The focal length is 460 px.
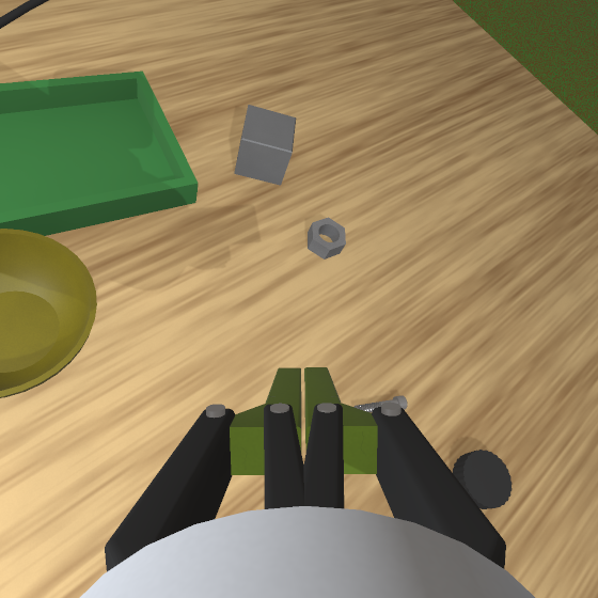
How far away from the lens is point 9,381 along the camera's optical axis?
24.3cm

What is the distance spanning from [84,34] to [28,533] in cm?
37.5

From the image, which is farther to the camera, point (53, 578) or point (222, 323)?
point (222, 323)

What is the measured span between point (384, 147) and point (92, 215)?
0.260m

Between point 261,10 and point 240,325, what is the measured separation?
1.152 feet

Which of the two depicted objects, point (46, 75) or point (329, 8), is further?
point (329, 8)

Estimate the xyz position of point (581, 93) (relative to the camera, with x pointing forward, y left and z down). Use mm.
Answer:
(2313, -1414, -1029)

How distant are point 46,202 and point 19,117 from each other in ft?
0.251

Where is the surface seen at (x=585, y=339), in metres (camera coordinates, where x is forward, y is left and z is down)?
(0.382, -0.237, 0.033)

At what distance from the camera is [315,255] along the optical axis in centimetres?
34.7

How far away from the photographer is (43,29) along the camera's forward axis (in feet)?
1.236

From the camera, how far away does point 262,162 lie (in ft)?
1.142

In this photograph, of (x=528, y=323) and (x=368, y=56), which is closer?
(x=528, y=323)

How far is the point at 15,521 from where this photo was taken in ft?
0.738

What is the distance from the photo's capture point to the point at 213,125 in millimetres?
379

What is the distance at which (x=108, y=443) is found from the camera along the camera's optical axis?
0.252 metres

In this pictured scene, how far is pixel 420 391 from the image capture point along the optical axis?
1.044ft
